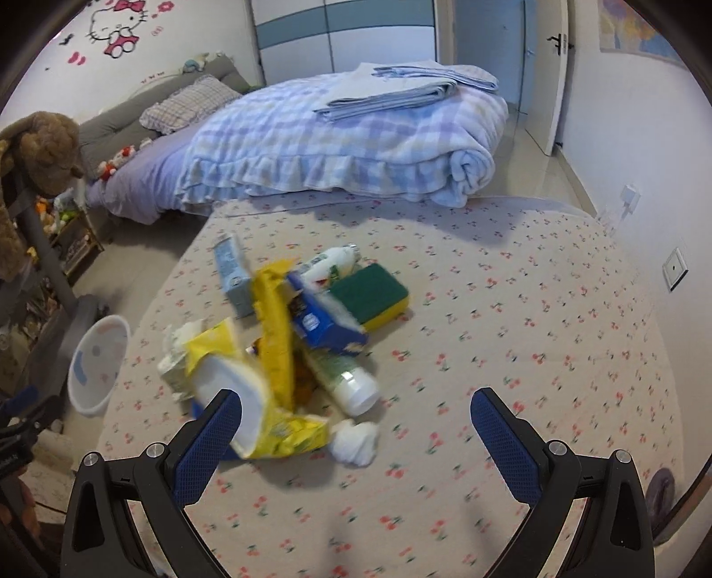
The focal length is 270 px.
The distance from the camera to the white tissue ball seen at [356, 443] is 0.199 metres.
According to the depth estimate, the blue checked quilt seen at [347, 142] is 0.345 metres from the camera.
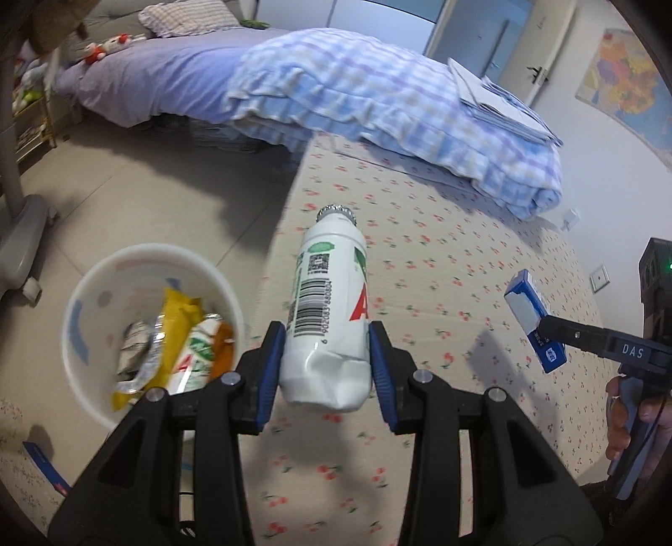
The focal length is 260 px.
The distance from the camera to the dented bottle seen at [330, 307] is 0.110 metres.
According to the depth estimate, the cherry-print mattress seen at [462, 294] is 0.279 metres from the camera.
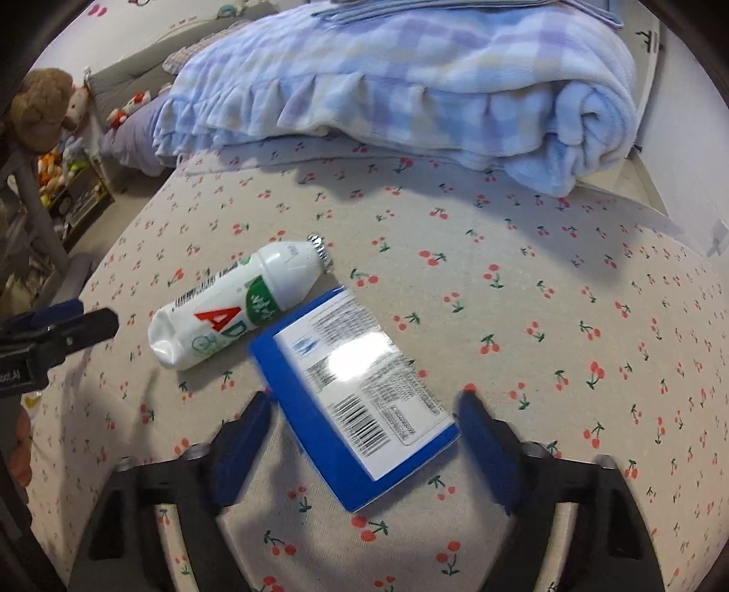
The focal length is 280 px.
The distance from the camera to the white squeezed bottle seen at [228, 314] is 0.132 metres.
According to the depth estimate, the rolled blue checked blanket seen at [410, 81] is 0.144 metres from the camera.
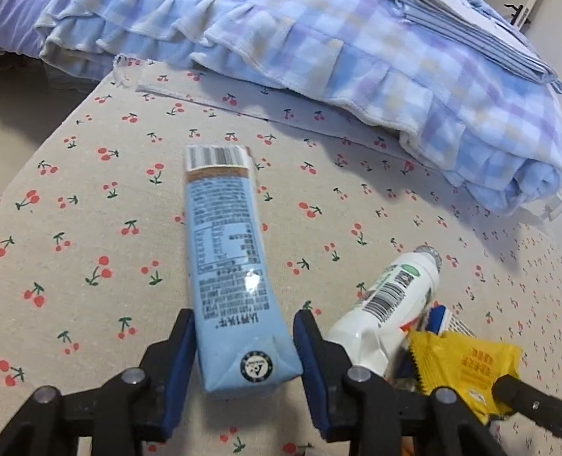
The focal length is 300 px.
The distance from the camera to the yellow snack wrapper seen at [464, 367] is 0.142 metres.
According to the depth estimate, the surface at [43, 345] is 0.106 metres from the camera.
